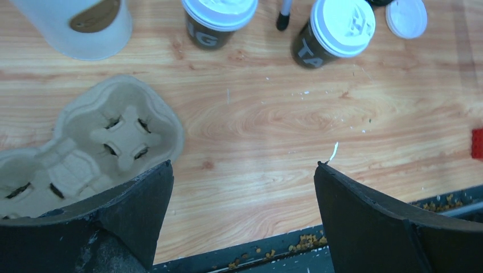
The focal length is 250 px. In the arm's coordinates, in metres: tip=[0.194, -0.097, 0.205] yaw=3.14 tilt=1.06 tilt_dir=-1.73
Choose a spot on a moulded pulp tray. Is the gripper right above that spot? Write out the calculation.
Moulded pulp tray: pixel (118, 131)
Spot straight below the gripper: (203, 172)
Offset right in the picture ~ -0.102 m
Offset up in the picture ~ 0.043 m
Picture right, in the arm's axes = (cos(yaw), sin(yaw)) = (cos(3.14), sin(3.14)) = (-1.000, 0.002)
Picture up, in the arm's axes = (-sin(yaw), cos(yaw)) = (-0.002, -1.000)
Move = offset right * picture right + offset up * picture up = -0.102 * (-1.000, 0.002) + 0.043 * (-0.002, -1.000) = (0.102, -0.043) m
Target = tip + move = (0.194, -0.097) + (0.102, -0.043) = (0.296, -0.140) m
Length of the move = sqrt(0.102**2 + (-0.043)**2) = 0.111 m
Lined up (within 0.02 m)? 0.111 >= 0.02, so no
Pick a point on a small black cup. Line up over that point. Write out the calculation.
Small black cup: pixel (210, 39)
Spot straight below the gripper: (203, 172)
Offset right in the picture ~ -0.003 m
Offset up in the picture ~ 0.167 m
Picture right, in the arm's axes = (cos(yaw), sin(yaw)) = (cos(3.14), sin(3.14)) = (-1.000, 0.002)
Picture up, in the arm's axes = (-sin(yaw), cos(yaw)) = (-0.002, -1.000)
Move = offset right * picture right + offset up * picture up = -0.003 * (-1.000, 0.002) + 0.167 * (-0.002, -1.000) = (0.003, -0.167) m
Target = tip + move = (0.194, -0.097) + (0.003, -0.167) = (0.197, -0.264) m
Length of the move = sqrt(0.003**2 + (-0.167)**2) = 0.167 m
Lined up to begin with (within 0.02 m)? 0.167 >= 0.02, so no
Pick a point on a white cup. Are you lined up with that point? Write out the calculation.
White cup: pixel (50, 14)
Spot straight below the gripper: (203, 172)
Offset right in the picture ~ -0.154 m
Offset up in the picture ~ 0.137 m
Picture right, in the arm's axes = (cos(yaw), sin(yaw)) = (cos(3.14), sin(3.14)) = (-1.000, 0.002)
Picture up, in the arm's axes = (-sin(yaw), cos(yaw)) = (-0.002, -1.000)
Move = offset right * picture right + offset up * picture up = -0.154 * (-1.000, 0.002) + 0.137 * (-0.002, -1.000) = (0.154, -0.137) m
Target = tip + move = (0.194, -0.097) + (0.154, -0.137) = (0.348, -0.234) m
Length of the move = sqrt(0.154**2 + (-0.137)**2) = 0.206 m
Lined up (within 0.02 m)? 0.206 >= 0.02, so no
